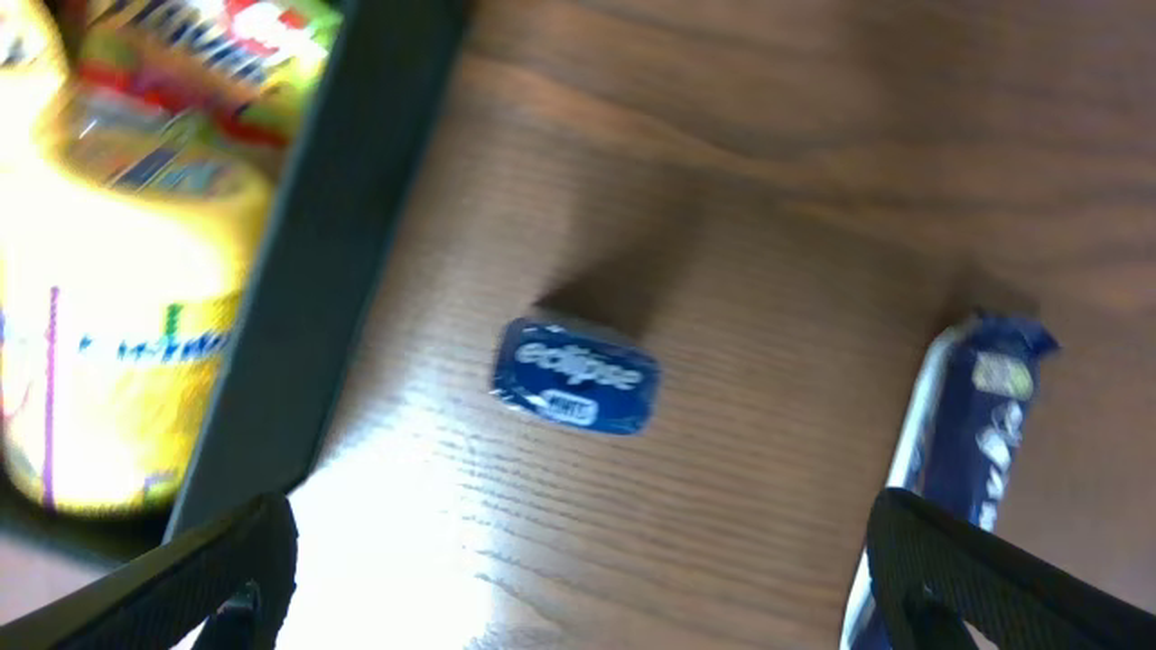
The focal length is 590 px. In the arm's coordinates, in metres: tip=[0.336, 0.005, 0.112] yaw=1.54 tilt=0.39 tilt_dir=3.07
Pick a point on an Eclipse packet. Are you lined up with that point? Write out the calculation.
Eclipse packet: pixel (575, 378)
Going straight down, the gripper lands at: (568, 402)
Offset right in the picture ≈ 0.001 m
Offset up in the picture ≈ 0.019 m
Picture right, in the arm's axes = (cos(yaw), sin(yaw)) = (cos(1.54), sin(1.54)) = (0.031, 1.000)
Picture up, in the arm's axes = (-sin(yaw), cos(yaw)) = (-1.000, 0.031)
Move = offset right × picture right + offset up × picture up = 0.001 × (0.031, 1.000) + 0.019 × (-1.000, 0.031) = (-0.019, 0.002) m
Goal = tip + move = (0.336, 0.005) + (-0.019, 0.002) = (0.317, 0.007) m
Distance to move = √((-0.019)² + 0.002²) = 0.019 m
Lined up (within 0.02 m)? 0.019 < 0.02, so yes
